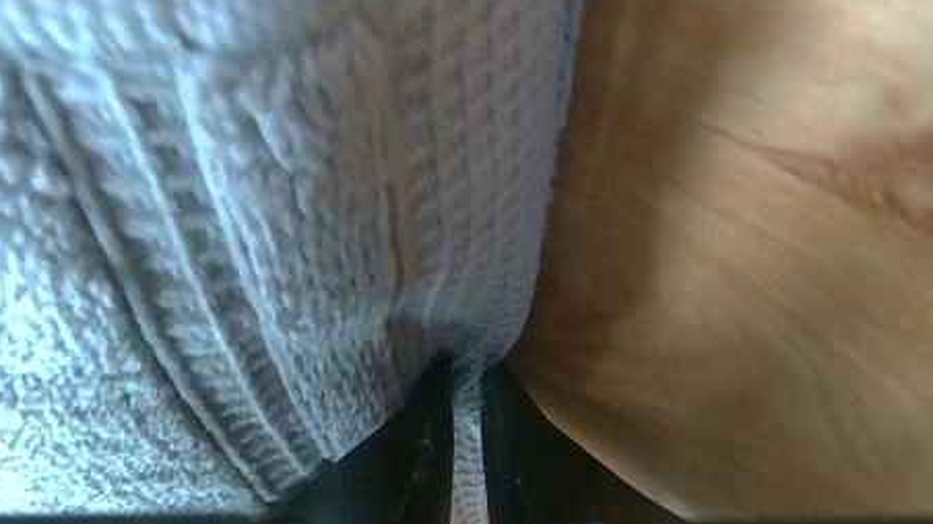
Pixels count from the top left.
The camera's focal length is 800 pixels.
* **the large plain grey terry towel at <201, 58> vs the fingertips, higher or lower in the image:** higher
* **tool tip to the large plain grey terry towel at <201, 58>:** 10 cm
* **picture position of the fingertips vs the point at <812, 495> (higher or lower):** higher
